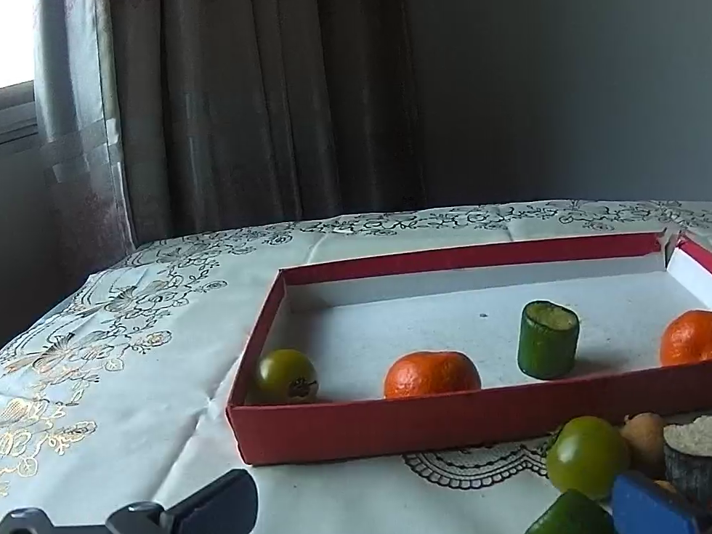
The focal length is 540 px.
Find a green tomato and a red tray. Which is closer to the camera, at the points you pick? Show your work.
Green tomato: pixel (288, 379), depth ≈ 26.2 cm
Red tray: pixel (352, 314), depth ≈ 38.5 cm
Depths: 26.2 < 38.5
Answer: green tomato
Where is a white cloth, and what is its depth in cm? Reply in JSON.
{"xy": [102, 409], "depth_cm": 29.5}
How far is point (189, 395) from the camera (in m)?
0.31
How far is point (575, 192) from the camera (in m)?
1.22
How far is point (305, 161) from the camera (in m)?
0.96
